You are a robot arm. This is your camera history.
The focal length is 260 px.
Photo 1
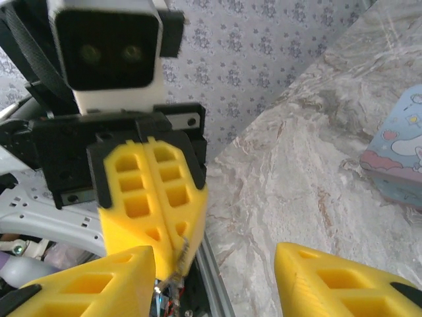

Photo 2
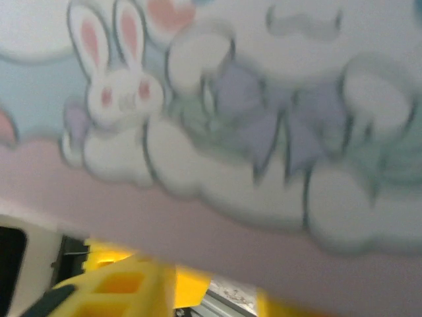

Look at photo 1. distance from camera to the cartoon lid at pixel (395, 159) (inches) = 10.8
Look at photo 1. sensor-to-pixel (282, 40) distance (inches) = 26.3
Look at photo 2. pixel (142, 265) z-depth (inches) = 2.9
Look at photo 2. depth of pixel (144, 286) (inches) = 2.6
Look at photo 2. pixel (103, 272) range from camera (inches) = 2.8
